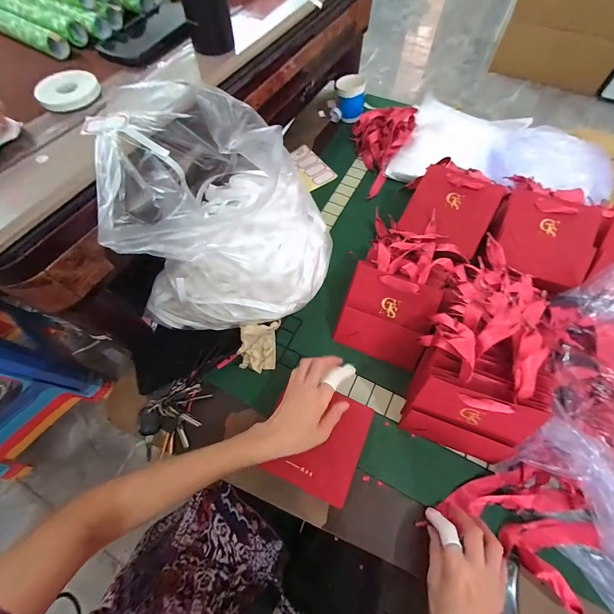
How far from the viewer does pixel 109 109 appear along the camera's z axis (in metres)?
0.385

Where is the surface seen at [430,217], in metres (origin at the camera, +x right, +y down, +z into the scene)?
(0.218, -0.158, 0.540)

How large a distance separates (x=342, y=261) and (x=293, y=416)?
314mm

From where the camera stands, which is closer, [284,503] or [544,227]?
[284,503]

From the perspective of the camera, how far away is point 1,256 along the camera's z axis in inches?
12.42

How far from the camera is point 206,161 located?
45.8 centimetres

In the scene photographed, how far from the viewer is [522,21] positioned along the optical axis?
1578mm

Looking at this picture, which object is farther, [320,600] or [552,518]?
[320,600]

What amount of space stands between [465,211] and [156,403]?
2.003ft

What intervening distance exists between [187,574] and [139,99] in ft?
2.152

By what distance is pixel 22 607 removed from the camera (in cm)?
25.2

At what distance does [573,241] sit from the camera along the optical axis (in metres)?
0.508

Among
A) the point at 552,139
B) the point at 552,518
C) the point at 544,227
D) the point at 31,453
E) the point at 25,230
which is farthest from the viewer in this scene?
the point at 31,453

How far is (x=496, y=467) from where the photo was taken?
429mm

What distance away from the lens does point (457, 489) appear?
16.68 inches

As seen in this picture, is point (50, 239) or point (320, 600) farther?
point (320, 600)

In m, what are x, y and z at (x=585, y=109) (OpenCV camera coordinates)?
(1.452, -1.032, 1.595)

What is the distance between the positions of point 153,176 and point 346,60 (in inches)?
26.35

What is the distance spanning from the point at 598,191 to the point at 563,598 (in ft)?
2.245

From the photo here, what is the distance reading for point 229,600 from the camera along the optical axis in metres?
0.411

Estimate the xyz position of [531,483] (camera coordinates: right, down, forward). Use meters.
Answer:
(0.303, 0.239, 0.413)

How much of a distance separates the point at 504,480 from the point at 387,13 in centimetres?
245.2

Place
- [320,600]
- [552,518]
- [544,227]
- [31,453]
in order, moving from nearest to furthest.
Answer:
[552,518] < [320,600] < [544,227] < [31,453]
